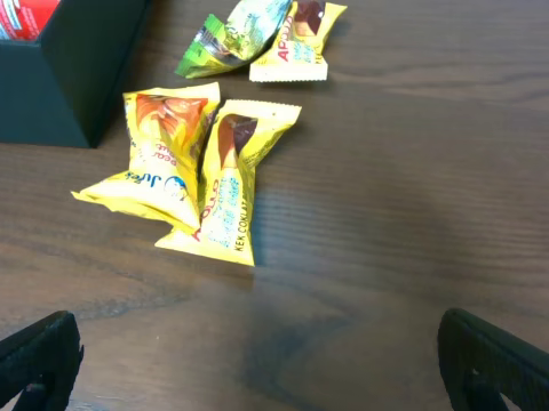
Input: Hauling the green packet at column 227, row 45 over to the can at column 10, row 18, which side of the green packet at column 227, row 45 is the trailing side, left or right?
Output: Right.
Input: Which side of the can at column 10, row 18, left or right as the camera sees it, would you poke so that it slides closer to the green packet at column 227, row 45?
Output: Left.
